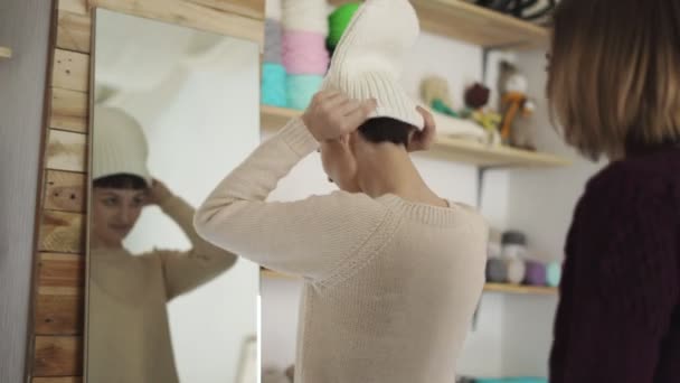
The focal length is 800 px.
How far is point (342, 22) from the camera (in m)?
2.045
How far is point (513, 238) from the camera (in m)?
2.500
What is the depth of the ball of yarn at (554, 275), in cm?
248.2
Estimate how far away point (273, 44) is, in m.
1.952
